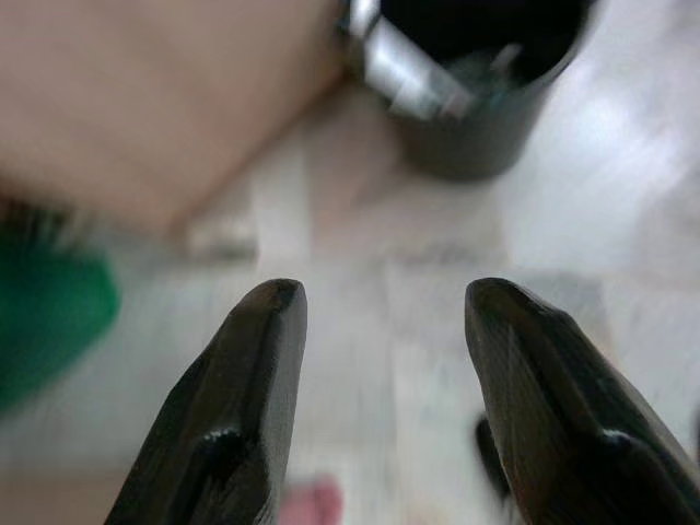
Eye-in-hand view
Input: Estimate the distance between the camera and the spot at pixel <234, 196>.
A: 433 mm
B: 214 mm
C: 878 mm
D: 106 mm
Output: C
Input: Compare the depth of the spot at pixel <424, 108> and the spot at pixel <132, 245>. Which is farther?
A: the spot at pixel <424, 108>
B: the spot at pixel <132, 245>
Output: B
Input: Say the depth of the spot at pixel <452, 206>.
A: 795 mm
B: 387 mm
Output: A
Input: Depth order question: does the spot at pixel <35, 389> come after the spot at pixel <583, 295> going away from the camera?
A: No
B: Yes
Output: B
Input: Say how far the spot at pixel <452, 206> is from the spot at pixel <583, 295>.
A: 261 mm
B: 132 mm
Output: A
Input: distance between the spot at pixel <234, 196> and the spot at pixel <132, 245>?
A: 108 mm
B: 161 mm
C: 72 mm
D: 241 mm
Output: D
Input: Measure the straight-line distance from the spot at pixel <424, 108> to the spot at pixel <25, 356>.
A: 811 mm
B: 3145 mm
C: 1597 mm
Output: A
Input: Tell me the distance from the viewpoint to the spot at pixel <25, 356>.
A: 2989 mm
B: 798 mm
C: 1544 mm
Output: B
